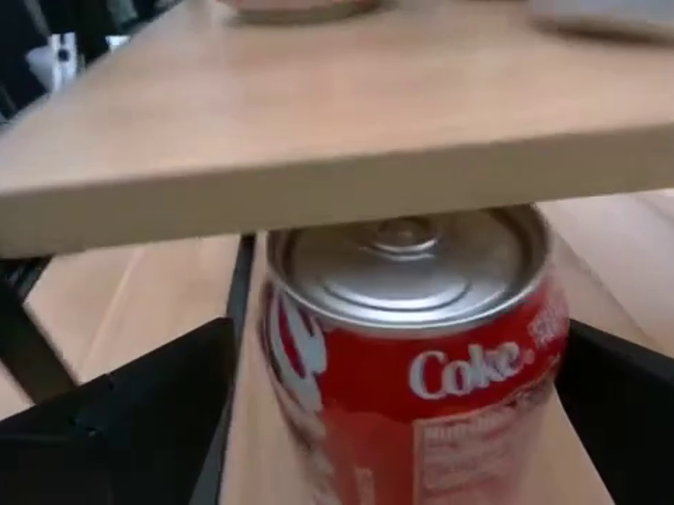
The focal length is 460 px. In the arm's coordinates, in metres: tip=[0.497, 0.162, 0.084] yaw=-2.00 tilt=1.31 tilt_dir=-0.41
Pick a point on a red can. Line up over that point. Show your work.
Red can: at (405, 358)
Spot straight below the gripper: (394, 331)
Error right in the picture ≈ 0.000 m
Error up in the picture ≈ -0.027 m
Picture right, in the arm's axes = (cos(yaw), sin(yaw)) = (cos(-2.00), sin(-2.00)) = (-0.416, -0.909)
Picture up, in the arm's axes = (-sin(yaw), cos(yaw)) = (0.909, -0.416)
Move = error right · picture right + error up · picture up = 0.000 · (-0.416, -0.909) + (-0.027) · (0.909, -0.416) = (-0.025, 0.011) m
New position = tip + move = (0.497, 0.162) + (-0.025, 0.011) = (0.472, 0.173) m
Length of the move = √((-0.025)² + 0.011²) = 0.027 m
Lined up before the move (within 0.02 m)? 0.027 ≥ 0.02, so no
